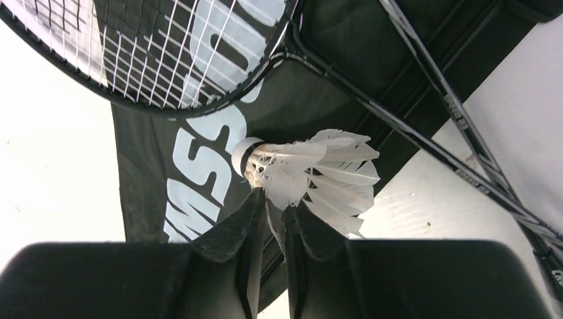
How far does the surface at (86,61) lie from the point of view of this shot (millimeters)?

189 millimeters

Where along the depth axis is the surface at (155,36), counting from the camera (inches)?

6.5 inches

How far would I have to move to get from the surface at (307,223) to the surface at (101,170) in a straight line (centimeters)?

22.3 centimeters

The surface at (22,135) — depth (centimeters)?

25.5 centimeters

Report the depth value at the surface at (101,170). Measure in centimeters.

24.7 centimeters

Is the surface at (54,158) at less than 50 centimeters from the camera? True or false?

true

